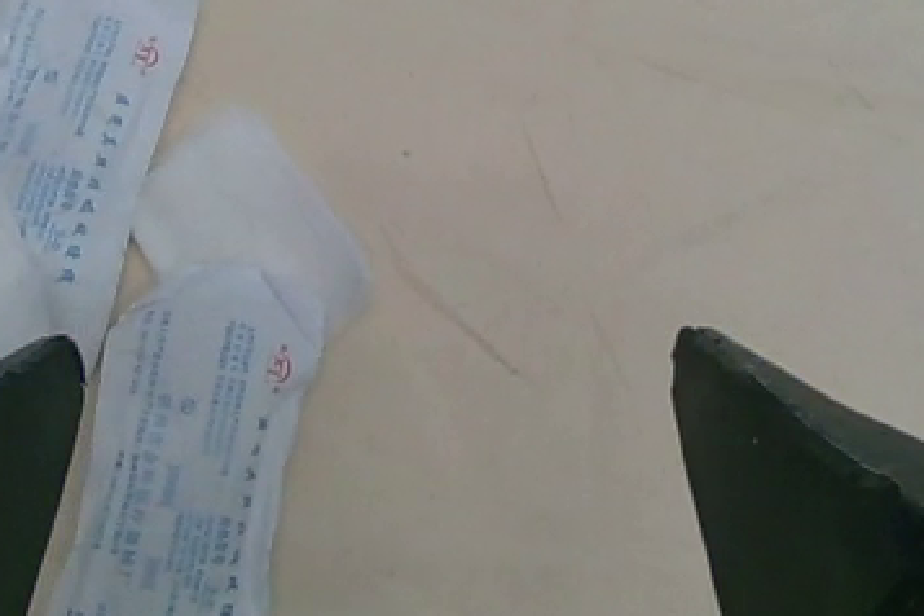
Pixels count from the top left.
Question: From the camera, how far is the beige cloth at (627,73)? In cm, please. Number only.
Answer: 33.3

Question: Side offset from my fingertips to the beige cloth at (627,73)? In cm, please. Number only. Count right as positive.
Answer: 7.3

Question: Would a 5.6 centimetres advance of the TCP along its approach vector fall short of the white gauze packet at (73,66)?
Answer: yes

Question: What lateral correction lines the TCP up with the white gauze packet at (73,66)? In cm, please. Number only. Use signs: + is right.
Answer: -8.5

